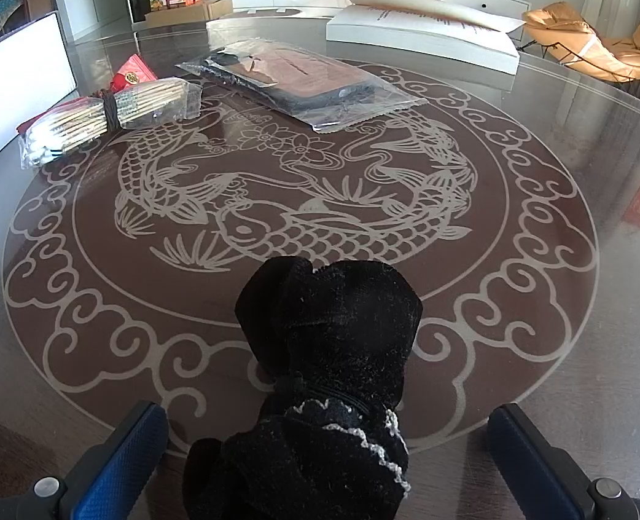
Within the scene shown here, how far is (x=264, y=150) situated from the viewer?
0.692 feet

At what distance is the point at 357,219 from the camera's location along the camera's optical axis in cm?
17.1

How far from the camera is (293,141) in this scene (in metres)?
0.217

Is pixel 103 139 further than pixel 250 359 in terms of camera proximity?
Yes

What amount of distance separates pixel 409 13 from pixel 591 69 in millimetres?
1665

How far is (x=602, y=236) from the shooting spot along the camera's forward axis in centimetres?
16.8

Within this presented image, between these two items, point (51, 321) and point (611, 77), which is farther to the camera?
point (611, 77)

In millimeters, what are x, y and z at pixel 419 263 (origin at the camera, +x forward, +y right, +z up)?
(153, 41, -1)

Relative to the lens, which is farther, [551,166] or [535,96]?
[535,96]

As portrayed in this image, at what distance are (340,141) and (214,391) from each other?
0.519ft

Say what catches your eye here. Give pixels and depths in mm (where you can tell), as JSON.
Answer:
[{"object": "white box", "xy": [424, 32], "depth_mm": 330}, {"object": "worktop", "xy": [596, 367], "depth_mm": 118}, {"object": "black velvet pouch", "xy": [319, 428], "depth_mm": 74}, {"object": "flat clear-wrapped package", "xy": [301, 87]}]

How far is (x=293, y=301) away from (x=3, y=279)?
175mm

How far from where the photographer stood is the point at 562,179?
200 millimetres

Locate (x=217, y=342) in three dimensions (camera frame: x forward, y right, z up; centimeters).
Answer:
(13.0, -3.7, -2.9)

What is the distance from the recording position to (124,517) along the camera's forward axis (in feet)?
0.225

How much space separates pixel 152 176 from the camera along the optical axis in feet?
0.655

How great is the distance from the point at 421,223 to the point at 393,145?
6.8 cm

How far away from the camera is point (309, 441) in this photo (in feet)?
0.236
